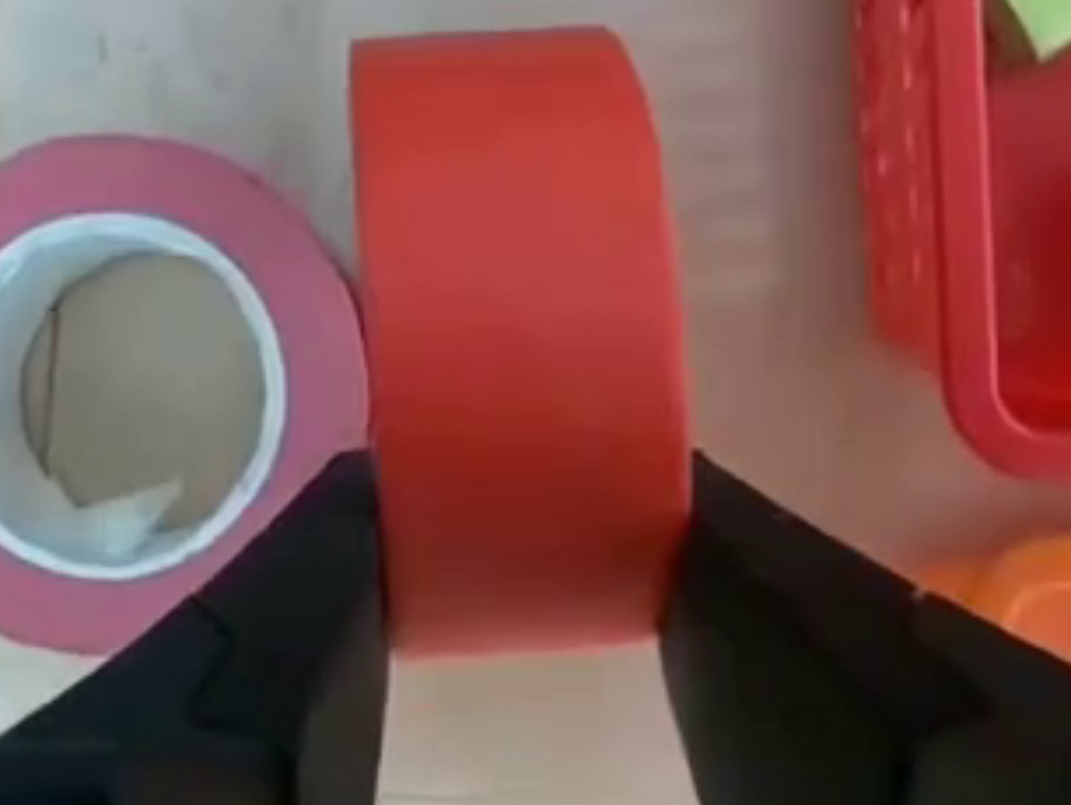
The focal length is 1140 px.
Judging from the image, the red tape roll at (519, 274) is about 0.05 metres long.
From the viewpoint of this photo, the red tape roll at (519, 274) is 0.09 metres away.
